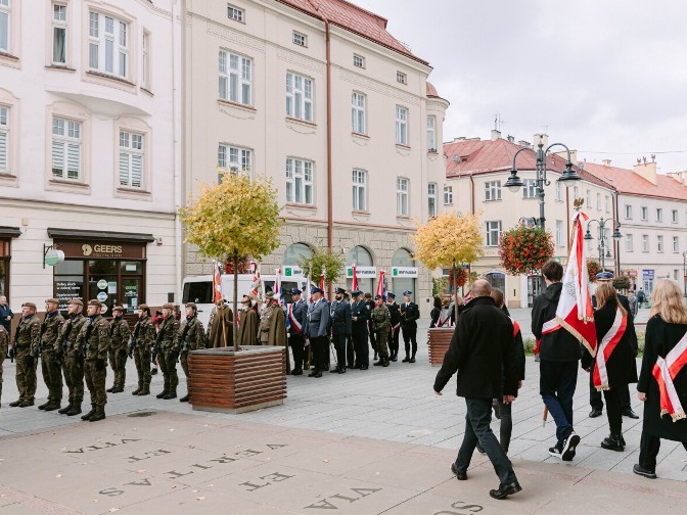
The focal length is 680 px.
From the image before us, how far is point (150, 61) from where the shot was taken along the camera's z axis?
73.8ft

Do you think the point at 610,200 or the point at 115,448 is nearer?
the point at 115,448

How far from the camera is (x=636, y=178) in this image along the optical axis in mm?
67428

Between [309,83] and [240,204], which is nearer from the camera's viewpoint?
[240,204]

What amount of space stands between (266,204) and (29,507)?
20.2 ft

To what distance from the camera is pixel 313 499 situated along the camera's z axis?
5788 millimetres

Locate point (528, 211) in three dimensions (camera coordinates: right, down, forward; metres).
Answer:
(13.61, -3.43, 50.33)

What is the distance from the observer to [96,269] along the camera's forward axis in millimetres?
20904

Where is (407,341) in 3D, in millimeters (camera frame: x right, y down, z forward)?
(1640, 2167, 17464)

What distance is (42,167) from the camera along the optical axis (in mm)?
19645

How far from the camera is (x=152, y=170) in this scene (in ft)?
73.8

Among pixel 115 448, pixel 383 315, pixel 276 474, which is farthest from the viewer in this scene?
pixel 383 315

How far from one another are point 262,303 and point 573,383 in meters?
10.1

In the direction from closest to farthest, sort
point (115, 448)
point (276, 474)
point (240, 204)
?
1. point (276, 474)
2. point (115, 448)
3. point (240, 204)

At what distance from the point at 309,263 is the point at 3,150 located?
11565mm

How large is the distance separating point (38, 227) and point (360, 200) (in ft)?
48.4

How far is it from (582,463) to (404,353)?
13252mm

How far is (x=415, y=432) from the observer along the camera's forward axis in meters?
8.43

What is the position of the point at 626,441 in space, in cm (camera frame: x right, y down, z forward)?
(321, 209, 771)

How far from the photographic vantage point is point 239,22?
2538 cm

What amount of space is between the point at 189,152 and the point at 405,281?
13.4m

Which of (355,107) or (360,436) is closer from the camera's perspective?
(360,436)

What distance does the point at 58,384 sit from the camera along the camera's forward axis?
10.8m
